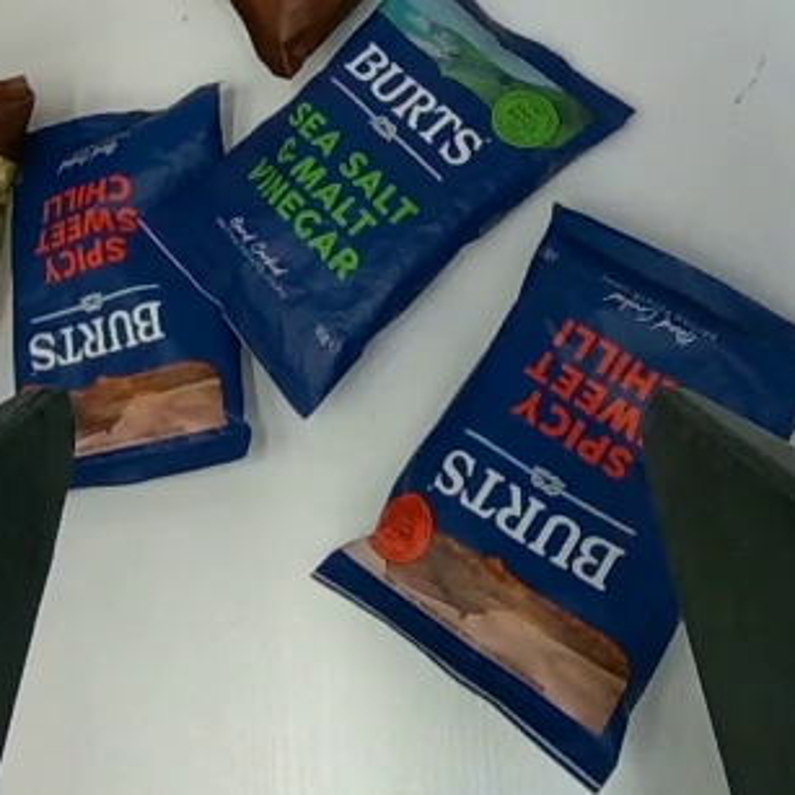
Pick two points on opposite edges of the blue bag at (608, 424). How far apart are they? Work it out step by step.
True size ≈ 19.0 cm
Opposite edges: (458, 680), (699, 271)
Size in pixels = √((699 - 458)² + (680 - 271)²) = 475 px
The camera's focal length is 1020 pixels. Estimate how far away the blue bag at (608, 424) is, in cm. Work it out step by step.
Depth = focal length × true size / size in pixels = 1020 × 19.0 / 475 = 40.8 cm
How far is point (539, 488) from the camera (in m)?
0.40
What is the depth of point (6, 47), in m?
0.59
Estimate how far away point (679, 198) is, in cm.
44.5
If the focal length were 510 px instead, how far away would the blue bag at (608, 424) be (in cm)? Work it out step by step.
Depth = focal length × true size / size in pixels = 510 × 19.0 / 475 = 20.4 cm
